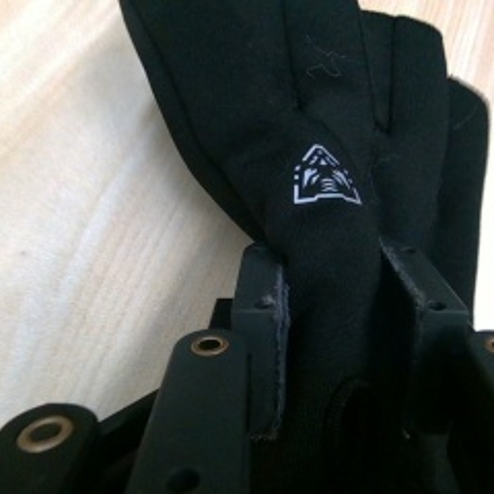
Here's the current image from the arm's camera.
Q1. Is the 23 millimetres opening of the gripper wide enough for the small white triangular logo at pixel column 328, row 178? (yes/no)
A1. Yes

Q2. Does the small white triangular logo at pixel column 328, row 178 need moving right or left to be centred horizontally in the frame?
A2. Left

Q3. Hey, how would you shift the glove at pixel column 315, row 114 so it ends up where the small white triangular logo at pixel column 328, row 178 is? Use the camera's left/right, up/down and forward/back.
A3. 2 millimetres to the right, then 19 millimetres down, then 18 millimetres back

